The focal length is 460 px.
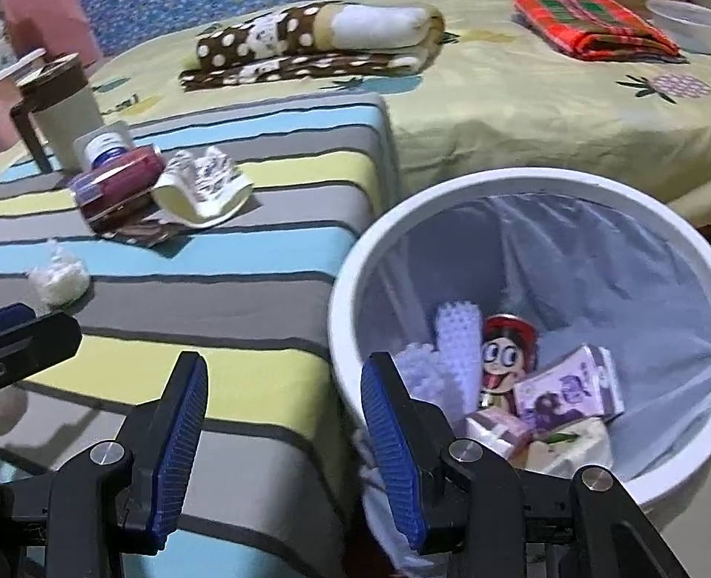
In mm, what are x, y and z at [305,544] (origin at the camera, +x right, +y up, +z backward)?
(-19, -119, -188)

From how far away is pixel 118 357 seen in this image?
24.5 centimetres

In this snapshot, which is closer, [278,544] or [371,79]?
[278,544]

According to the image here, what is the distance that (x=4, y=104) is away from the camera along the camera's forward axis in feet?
3.07

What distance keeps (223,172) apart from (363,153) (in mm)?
119

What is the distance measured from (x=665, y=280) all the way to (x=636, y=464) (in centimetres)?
12.3

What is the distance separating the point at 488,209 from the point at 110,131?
36.7 centimetres

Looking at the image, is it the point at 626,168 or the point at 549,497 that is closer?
the point at 549,497

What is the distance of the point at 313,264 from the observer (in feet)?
0.92

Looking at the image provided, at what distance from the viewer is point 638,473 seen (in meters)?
0.20

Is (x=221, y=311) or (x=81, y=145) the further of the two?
(x=81, y=145)

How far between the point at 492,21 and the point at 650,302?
880mm

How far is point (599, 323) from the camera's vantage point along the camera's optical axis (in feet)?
1.04

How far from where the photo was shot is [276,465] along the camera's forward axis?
0.19 meters

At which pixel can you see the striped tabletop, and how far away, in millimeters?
[217, 280], 284 millimeters

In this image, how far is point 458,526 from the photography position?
0.07 m

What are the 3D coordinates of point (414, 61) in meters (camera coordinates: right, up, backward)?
(0.110, 0.374, -0.697)

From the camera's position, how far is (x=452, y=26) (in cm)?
89.0
